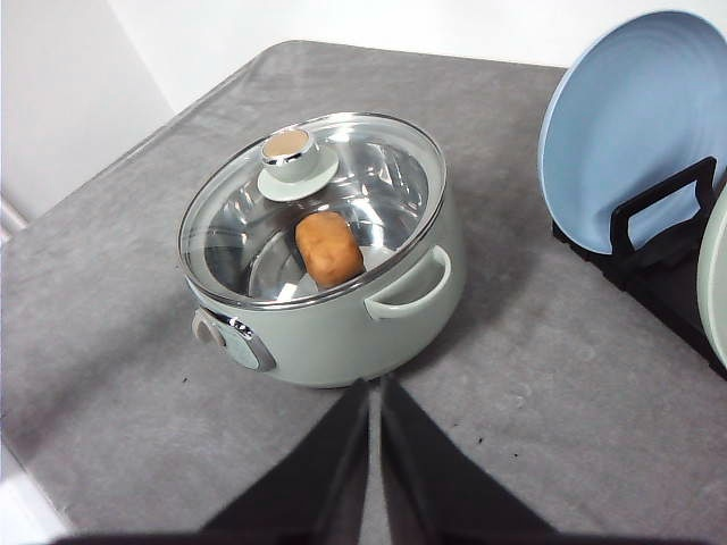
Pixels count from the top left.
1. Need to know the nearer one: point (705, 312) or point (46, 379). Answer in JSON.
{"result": "point (705, 312)"}
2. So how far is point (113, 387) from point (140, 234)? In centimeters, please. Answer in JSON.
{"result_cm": 24.8}
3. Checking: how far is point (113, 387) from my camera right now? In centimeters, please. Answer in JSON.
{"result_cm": 53.7}
